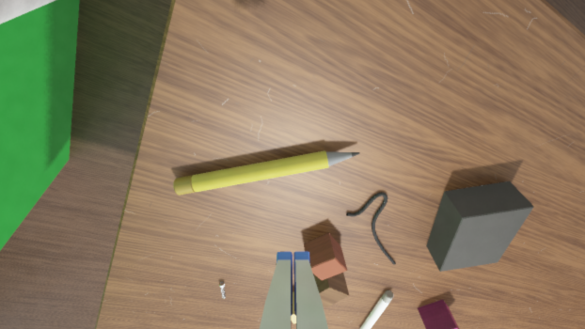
Which has the larger distance to the camera, the cube at pixel (332, 289) or the marker at pixel (259, 171)?
=> cube
What's nearer the camera in this picture, pixel (265, 90) or the block at pixel (325, 257)?
=> pixel (265, 90)
Need depth of the bolt at pixel (222, 289) from the camera. Report lengths in millimeters. Digits only.
=> 327
